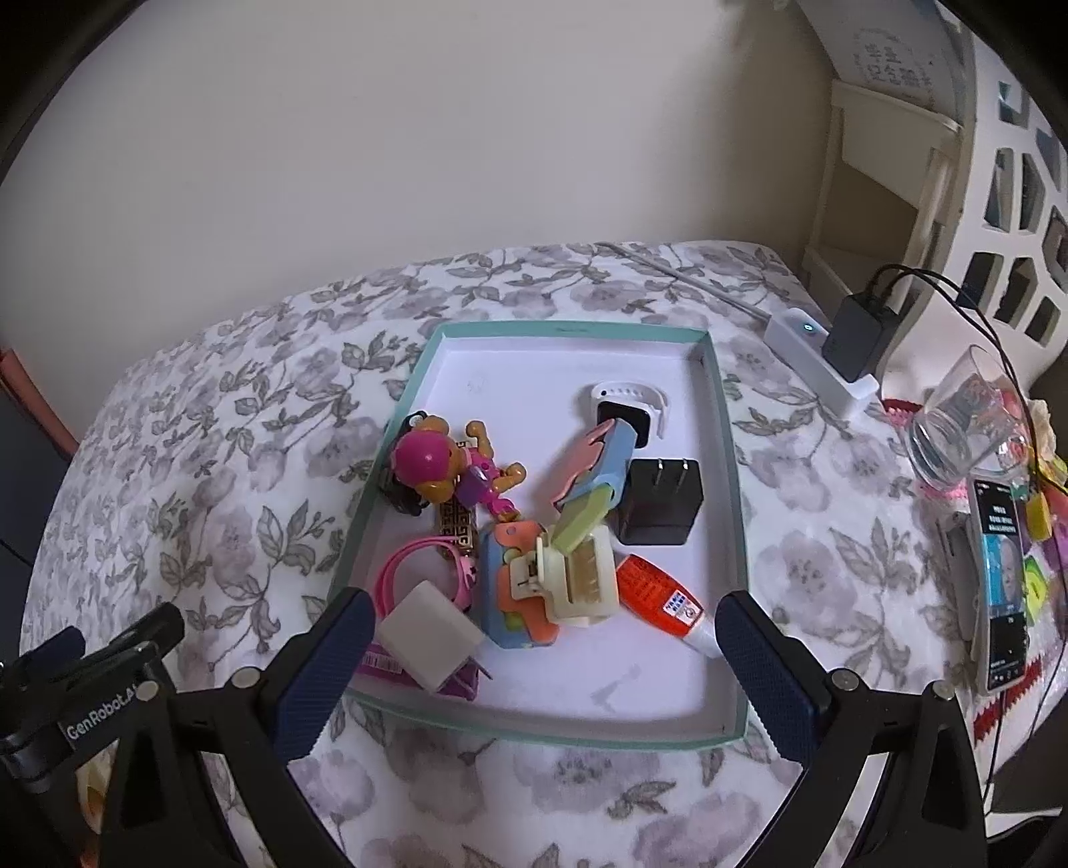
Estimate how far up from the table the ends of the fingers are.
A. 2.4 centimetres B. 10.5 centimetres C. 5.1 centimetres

B. 10.5 centimetres

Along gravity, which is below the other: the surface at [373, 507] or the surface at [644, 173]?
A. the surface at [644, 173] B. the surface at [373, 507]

B. the surface at [373, 507]

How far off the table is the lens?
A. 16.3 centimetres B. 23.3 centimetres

B. 23.3 centimetres

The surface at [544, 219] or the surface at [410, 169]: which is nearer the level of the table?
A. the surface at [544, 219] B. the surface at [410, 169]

A. the surface at [544, 219]

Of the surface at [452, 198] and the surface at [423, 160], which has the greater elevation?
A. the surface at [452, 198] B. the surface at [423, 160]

B. the surface at [423, 160]

